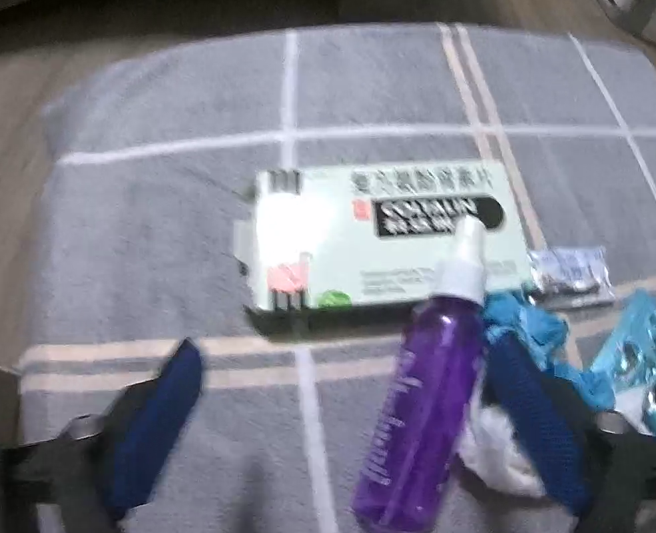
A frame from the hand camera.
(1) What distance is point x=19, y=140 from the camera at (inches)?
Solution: Point x=19, y=140 sits about 20.7in away.
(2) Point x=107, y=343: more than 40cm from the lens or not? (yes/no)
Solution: no
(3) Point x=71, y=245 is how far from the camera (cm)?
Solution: Close to 19.4cm.
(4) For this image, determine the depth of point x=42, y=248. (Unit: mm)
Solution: Depth: 193mm.
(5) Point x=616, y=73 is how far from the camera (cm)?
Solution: 26.4cm, roughly.
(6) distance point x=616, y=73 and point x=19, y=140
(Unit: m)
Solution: Just about 0.821m.
